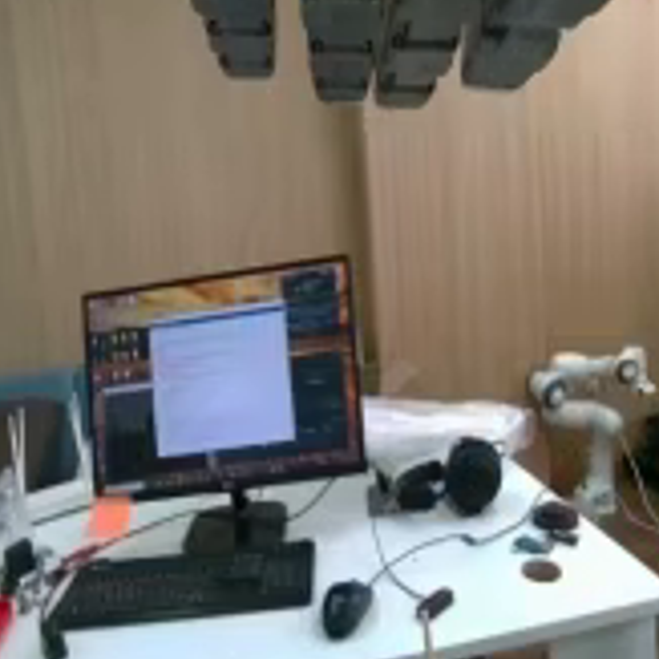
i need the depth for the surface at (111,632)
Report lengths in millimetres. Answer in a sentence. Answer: The scene depth at the surface at (111,632) is 844 millimeters.
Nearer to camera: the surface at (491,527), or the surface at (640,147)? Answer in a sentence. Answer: Of the surface at (491,527) and the surface at (640,147), nearest the camera position is the surface at (491,527).
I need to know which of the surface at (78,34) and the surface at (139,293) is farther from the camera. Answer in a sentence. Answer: Comparing how far the surface at (78,34) and the surface at (139,293) are from the camera, the farther is the surface at (78,34).
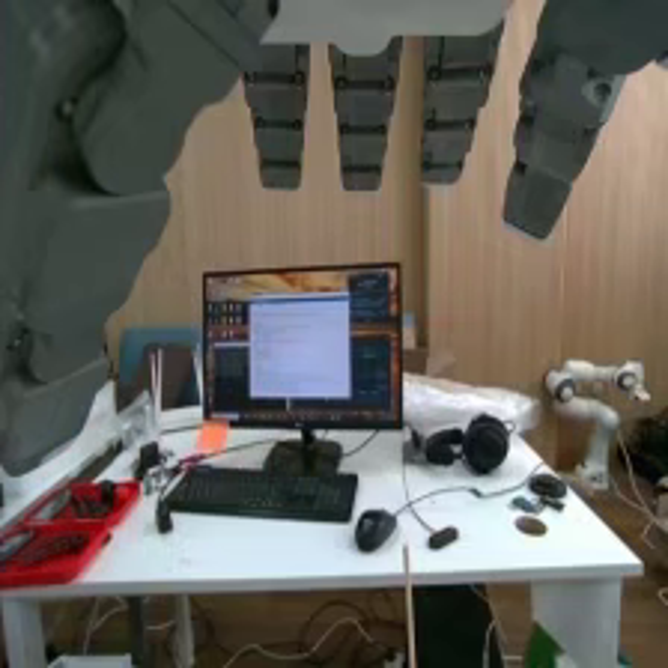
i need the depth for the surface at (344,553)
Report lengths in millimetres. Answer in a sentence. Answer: The scene depth at the surface at (344,553) is 759 millimeters.
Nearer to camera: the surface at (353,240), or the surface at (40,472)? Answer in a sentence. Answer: Of the surface at (353,240) and the surface at (40,472), nearest the camera position is the surface at (40,472).
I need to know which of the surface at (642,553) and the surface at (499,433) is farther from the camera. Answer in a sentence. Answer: Comparing how far the surface at (642,553) and the surface at (499,433) are from the camera, the farther is the surface at (642,553).
